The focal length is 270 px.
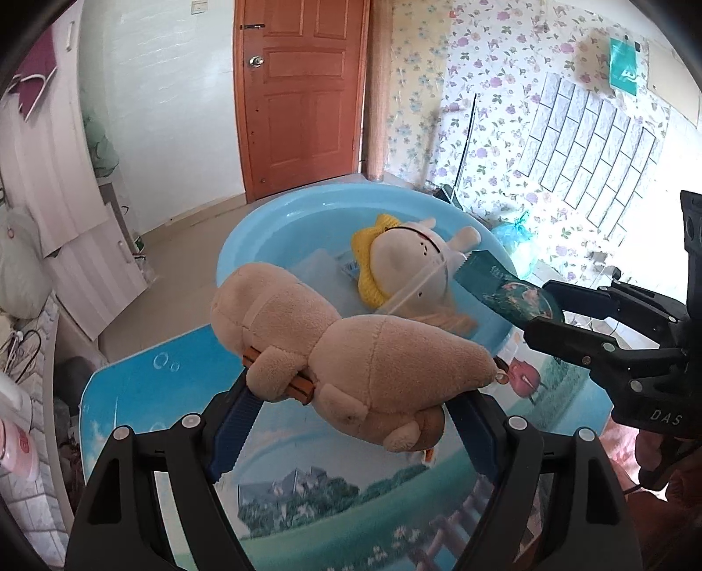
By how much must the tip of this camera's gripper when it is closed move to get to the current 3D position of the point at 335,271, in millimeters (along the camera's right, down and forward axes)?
(-15, -56, 118)

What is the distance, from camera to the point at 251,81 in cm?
103.6

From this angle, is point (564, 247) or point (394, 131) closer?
point (564, 247)

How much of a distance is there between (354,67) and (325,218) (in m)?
1.73

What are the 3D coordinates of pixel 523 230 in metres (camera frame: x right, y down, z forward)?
(0.851, -0.317, 1.122)

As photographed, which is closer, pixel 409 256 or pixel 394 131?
pixel 409 256

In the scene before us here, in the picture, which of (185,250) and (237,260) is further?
(185,250)

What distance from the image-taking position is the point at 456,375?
0.269 ft

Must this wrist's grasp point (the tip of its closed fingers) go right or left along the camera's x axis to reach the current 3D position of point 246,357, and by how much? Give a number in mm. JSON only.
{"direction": "left", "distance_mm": 40}

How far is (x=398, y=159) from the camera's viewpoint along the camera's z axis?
1683mm

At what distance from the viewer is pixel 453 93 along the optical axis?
3.673 feet

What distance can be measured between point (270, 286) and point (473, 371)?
3.21 inches

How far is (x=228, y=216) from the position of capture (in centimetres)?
143.6

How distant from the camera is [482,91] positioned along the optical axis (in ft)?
3.22

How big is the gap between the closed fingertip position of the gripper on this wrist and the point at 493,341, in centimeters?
9.1

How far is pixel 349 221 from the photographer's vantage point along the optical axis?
1.008 feet

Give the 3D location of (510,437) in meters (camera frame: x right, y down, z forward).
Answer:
(0.048, 0.043, 0.063)

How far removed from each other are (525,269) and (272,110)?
159.2 centimetres

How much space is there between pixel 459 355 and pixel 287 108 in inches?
66.26

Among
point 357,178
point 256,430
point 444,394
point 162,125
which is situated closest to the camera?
point 444,394

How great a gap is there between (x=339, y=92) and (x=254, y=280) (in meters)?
1.83

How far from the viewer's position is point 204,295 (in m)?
1.01

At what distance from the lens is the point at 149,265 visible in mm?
1063

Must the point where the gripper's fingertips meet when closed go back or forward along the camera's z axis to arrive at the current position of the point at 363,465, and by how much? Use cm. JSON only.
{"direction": "forward", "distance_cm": 4.6}

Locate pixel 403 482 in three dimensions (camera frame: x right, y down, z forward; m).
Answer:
(0.039, 0.143, 0.167)

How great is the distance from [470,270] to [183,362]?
26.8cm

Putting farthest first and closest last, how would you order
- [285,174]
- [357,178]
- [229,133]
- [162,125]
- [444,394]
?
[357,178], [285,174], [229,133], [162,125], [444,394]
